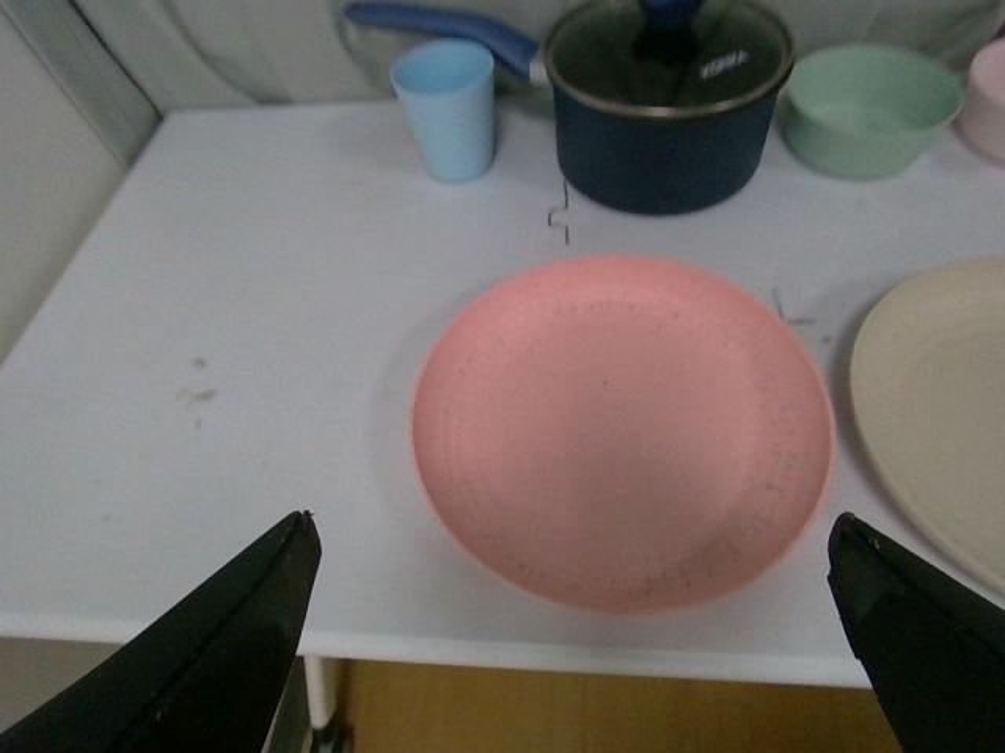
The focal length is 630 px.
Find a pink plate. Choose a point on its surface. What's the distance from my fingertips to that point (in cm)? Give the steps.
Where the fingertips would meet: at (557, 517), depth ≈ 10.2 cm
Pink plate: at (621, 427), depth ≈ 36.7 cm
Ahead = object depth - fingertip depth = 36.7 - 10.2 = 26.5 cm
Right of the fingertips ≈ 6.1 cm
Down from the fingertips ≈ 0.3 cm
Total distance = √(ahead² + right² + down²) = √(26.5² + 6.1² + 0.3²) = 27.2 cm
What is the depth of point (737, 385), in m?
0.375
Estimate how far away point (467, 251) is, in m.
0.470
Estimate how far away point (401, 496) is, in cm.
36.0
